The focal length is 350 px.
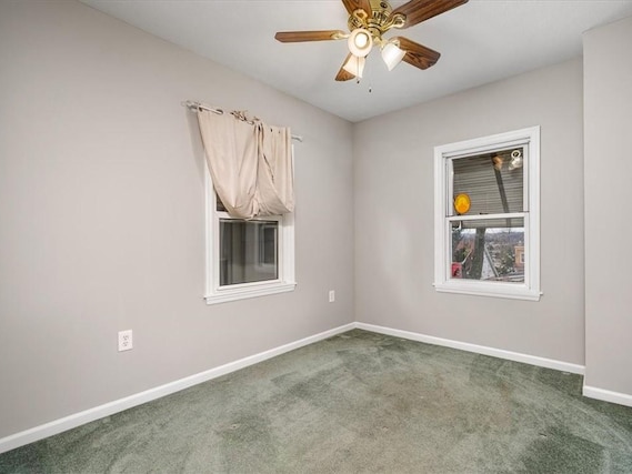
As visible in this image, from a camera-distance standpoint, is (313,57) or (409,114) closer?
(313,57)

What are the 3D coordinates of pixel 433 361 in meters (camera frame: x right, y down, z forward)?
(1.04, 1.10, 3.01)

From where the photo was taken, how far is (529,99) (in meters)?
2.89

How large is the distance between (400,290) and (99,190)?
114 inches

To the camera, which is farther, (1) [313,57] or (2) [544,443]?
(1) [313,57]

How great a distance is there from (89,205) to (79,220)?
0.10m

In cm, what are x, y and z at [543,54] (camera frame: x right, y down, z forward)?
(178, -142, 262)

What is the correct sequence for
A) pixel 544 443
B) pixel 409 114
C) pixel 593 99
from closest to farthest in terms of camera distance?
pixel 544 443 → pixel 593 99 → pixel 409 114

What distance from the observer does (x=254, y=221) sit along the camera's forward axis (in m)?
3.23

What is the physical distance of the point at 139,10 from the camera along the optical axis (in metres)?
2.21

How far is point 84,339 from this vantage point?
214 centimetres

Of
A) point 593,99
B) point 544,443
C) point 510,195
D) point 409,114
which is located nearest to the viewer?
point 544,443

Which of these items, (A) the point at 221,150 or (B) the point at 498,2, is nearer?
(B) the point at 498,2

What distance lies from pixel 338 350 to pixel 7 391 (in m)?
2.38

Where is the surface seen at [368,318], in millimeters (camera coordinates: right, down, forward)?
(624, 961, 4063)

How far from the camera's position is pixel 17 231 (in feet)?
6.30

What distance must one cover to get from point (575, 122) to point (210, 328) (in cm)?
333

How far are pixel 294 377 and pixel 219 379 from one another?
1.94ft

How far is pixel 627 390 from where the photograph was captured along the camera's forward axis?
2.15m

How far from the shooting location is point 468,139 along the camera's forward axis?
3243 millimetres

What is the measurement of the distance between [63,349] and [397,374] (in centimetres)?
226

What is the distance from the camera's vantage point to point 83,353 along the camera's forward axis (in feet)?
7.02

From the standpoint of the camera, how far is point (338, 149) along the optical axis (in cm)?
397
